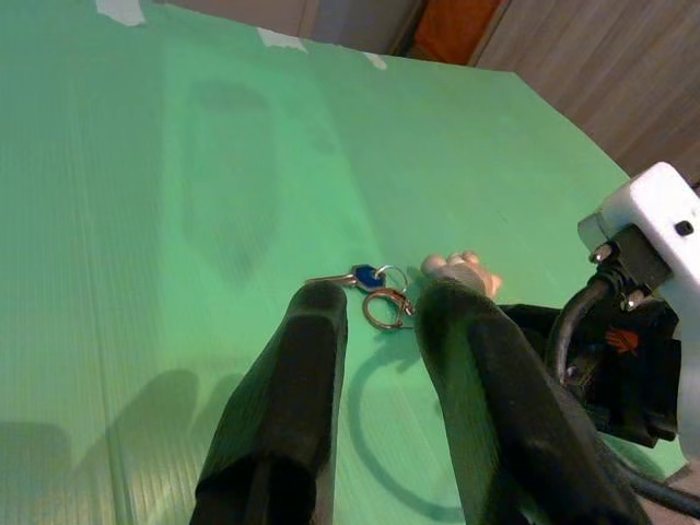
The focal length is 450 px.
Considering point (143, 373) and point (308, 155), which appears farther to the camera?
point (308, 155)

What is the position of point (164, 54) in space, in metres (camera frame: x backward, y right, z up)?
(-0.311, -0.132, 0.148)

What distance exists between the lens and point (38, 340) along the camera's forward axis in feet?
0.550

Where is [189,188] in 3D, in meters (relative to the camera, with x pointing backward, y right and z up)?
(-0.240, -0.088, 0.041)

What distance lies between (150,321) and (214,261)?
4.3 centimetres

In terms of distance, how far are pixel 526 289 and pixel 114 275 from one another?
23.9cm

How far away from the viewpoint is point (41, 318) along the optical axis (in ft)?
0.565

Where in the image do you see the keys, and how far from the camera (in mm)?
[372,289], 234 mm

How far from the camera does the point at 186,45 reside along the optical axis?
1.078ft

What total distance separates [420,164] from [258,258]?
17.0cm

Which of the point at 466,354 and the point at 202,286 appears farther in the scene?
the point at 202,286

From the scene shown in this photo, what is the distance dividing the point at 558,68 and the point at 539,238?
596mm

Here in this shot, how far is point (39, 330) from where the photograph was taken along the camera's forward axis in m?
0.170

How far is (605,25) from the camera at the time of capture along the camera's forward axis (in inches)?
29.00

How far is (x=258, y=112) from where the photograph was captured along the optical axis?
30.9 cm

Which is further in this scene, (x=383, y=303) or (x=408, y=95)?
(x=408, y=95)

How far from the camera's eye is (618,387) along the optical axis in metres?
0.164

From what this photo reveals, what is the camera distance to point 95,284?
188 millimetres
